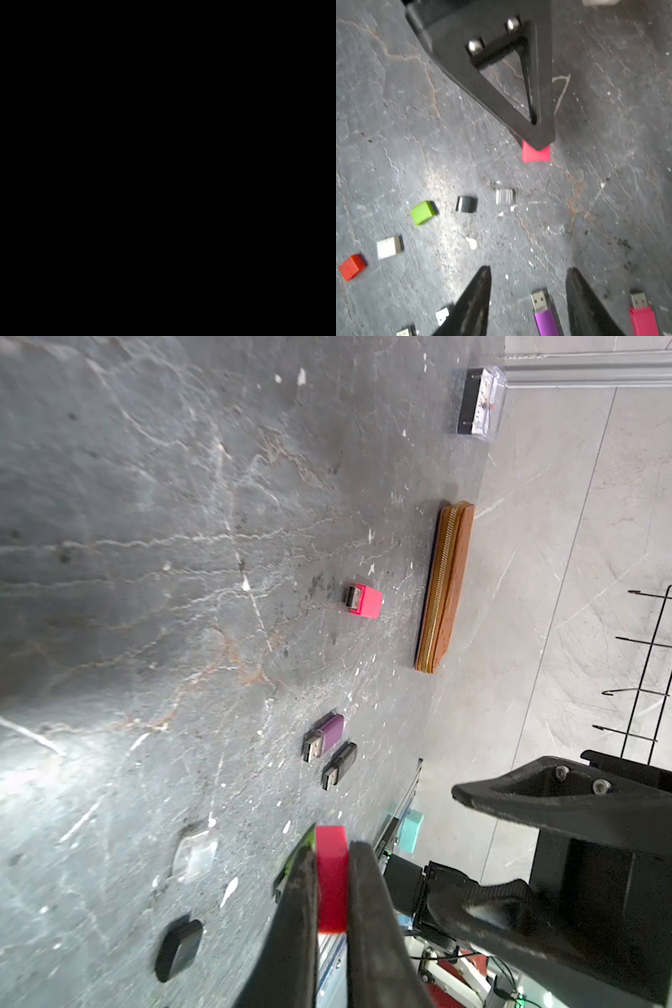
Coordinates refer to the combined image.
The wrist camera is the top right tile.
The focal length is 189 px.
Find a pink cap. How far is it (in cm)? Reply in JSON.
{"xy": [536, 154], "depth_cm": 12.9}
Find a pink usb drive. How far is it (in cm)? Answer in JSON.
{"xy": [645, 317], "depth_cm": 17.1}
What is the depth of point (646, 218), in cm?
18.6
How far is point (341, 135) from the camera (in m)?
0.208
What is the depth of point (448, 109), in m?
0.208
